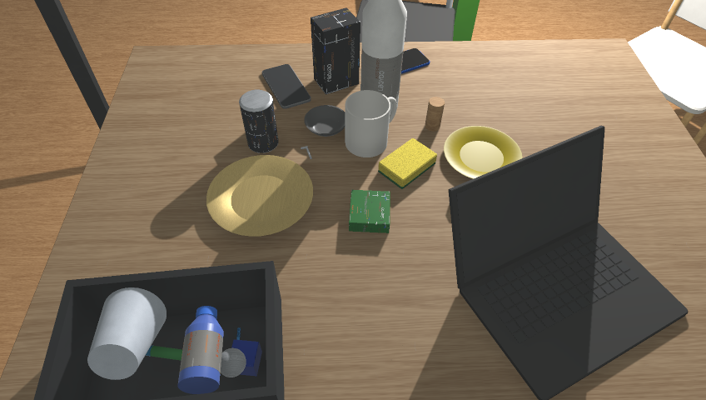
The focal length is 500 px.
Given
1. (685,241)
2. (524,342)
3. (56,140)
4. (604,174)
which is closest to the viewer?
(524,342)

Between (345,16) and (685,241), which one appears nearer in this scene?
(685,241)

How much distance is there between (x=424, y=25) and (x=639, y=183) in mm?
1444

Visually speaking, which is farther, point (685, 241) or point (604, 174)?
point (604, 174)

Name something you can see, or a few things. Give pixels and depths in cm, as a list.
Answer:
- sponge [407,163]: 101.6 cm
- box [370,211]: 93.9 cm
- ball [232,362]: 70.2 cm
- cylinder [435,113]: 107.9 cm

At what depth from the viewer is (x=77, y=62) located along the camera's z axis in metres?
1.887

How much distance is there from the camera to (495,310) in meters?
0.829

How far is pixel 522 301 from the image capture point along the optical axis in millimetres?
842

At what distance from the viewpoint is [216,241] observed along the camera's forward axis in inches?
36.47

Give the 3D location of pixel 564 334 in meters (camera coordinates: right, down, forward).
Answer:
(0.339, 0.215, 0.805)

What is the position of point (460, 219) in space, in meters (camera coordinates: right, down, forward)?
(0.169, 0.031, 0.791)

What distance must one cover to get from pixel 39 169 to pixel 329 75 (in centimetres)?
177.9

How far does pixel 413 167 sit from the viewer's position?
1009mm

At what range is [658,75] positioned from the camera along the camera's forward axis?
2025mm

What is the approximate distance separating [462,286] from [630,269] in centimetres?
30.4

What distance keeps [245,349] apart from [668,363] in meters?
0.656

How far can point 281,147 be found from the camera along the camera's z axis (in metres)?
1.082

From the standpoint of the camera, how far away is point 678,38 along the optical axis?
2.192 meters
